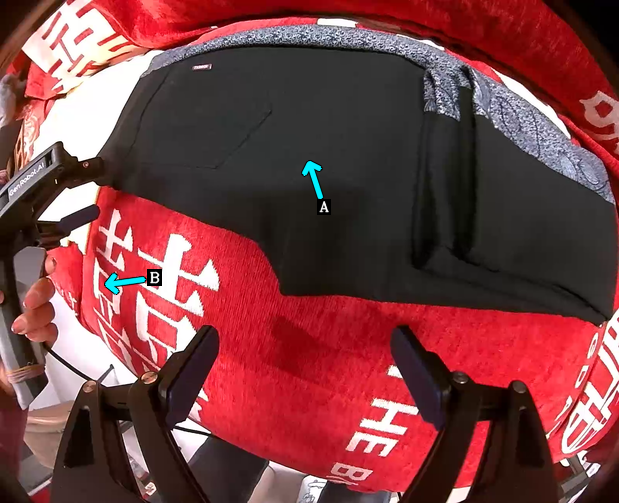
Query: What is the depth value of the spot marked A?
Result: 5.2 inches
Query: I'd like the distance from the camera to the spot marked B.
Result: 8.3 inches
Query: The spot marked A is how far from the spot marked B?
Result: 10.3 inches
